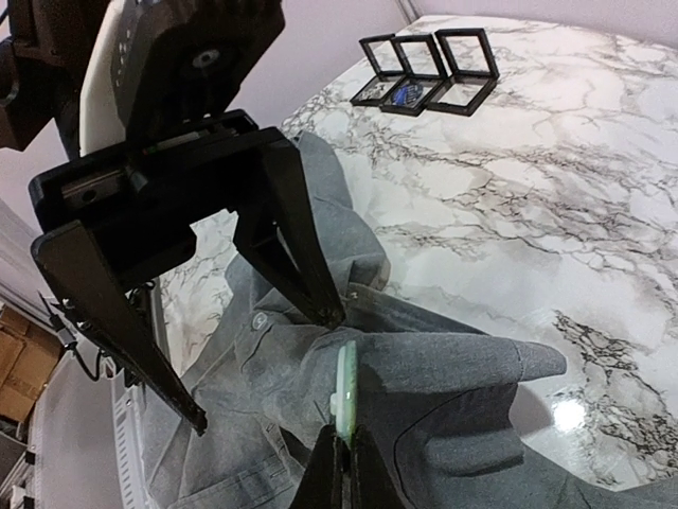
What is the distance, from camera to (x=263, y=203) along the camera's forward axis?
15.0cm

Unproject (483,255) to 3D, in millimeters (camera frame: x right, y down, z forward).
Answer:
(111, 1, 267)

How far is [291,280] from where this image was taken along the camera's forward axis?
0.161 m

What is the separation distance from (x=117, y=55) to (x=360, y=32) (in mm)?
703

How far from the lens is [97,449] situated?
15.62 inches

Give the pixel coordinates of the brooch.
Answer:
[344,383]

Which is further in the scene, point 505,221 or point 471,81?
point 471,81

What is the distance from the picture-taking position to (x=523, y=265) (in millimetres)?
243

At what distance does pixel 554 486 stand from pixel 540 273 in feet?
0.477

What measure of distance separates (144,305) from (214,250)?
0.521ft

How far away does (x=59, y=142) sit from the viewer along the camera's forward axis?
477 mm

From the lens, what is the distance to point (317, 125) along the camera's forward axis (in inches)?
21.16

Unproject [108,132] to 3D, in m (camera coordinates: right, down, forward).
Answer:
(-0.093, -0.049, 0.120)

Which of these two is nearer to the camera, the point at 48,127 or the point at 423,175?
the point at 423,175

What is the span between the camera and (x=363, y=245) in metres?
0.308

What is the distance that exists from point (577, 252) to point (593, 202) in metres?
0.050

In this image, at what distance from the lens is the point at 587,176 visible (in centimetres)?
25.0

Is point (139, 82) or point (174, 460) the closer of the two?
point (139, 82)
